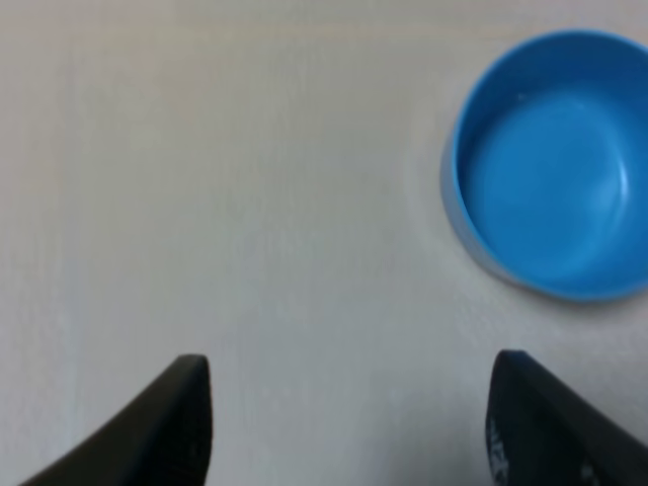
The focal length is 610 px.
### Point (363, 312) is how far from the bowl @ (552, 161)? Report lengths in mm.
121 mm.

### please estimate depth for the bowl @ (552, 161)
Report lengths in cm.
31.0 cm.

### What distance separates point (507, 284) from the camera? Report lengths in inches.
12.2 in.

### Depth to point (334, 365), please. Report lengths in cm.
30.4 cm.

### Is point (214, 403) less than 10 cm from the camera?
No.

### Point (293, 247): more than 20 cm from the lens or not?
Yes.

